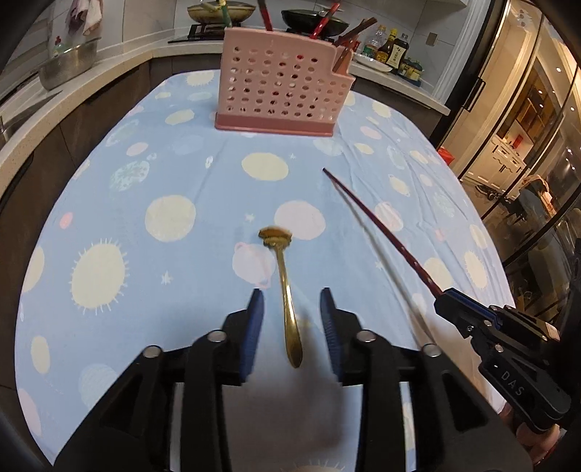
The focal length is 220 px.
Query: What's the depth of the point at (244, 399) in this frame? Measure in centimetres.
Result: 11.4 cm
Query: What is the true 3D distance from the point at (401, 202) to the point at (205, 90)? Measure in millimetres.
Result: 410 mm
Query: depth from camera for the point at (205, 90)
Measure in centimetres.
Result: 35.3 cm
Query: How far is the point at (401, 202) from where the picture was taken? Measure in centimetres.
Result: 27.0 cm
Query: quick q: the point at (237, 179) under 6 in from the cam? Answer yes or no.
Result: no
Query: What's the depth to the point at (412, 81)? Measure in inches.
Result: 34.2 in
